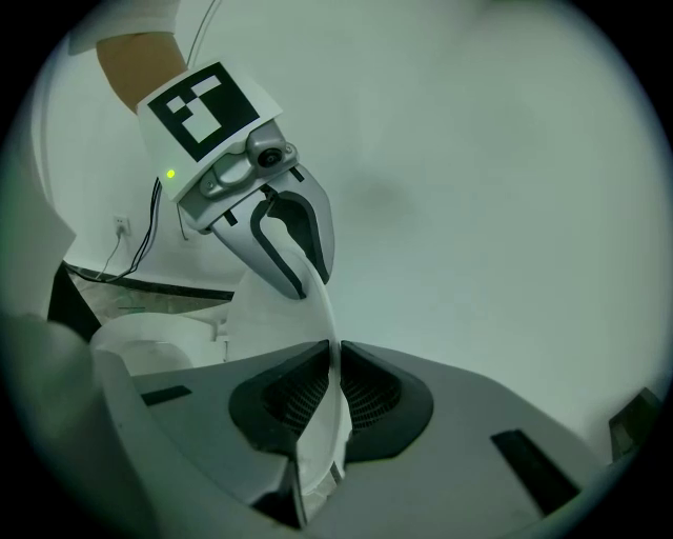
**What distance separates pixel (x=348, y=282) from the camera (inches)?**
23.9

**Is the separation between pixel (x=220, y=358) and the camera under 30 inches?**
yes

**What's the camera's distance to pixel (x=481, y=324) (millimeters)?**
256

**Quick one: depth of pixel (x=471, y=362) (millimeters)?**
250

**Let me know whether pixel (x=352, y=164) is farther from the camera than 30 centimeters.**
yes

